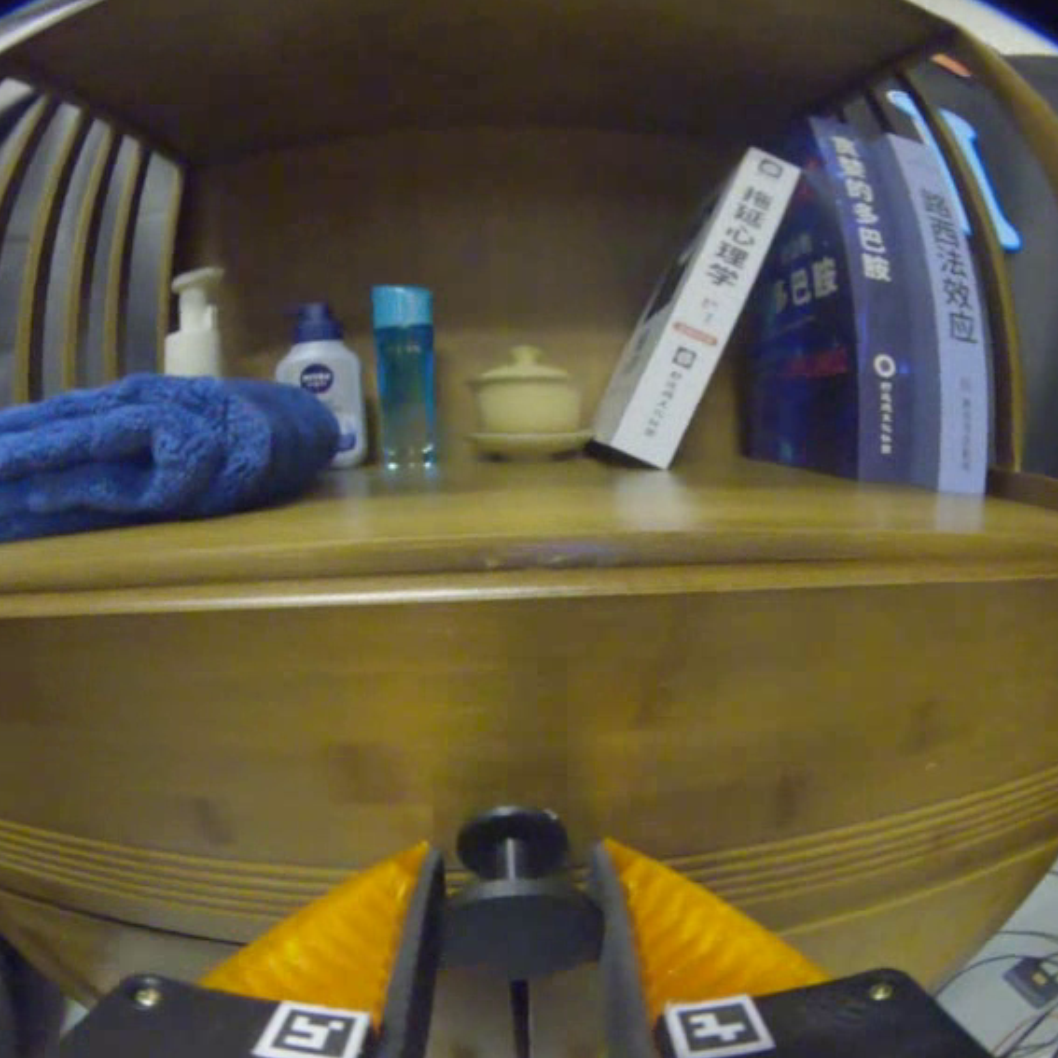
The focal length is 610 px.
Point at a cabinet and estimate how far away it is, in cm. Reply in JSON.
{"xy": [508, 709], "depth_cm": 13.3}
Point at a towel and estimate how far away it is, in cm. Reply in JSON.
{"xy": [116, 454], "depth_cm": 17.1}
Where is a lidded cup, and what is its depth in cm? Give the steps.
Location: (527, 396)
Edges: (476, 403), (581, 403)
Span in the image = 581 - 476 = 105 px
Real span ~ 6.8 cm
Depth = focal length * real span / span in the image = 610 * 6.8 / 105 = 39.5 cm
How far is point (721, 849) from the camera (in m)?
0.154
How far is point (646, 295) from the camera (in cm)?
43.8
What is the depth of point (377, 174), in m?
0.373
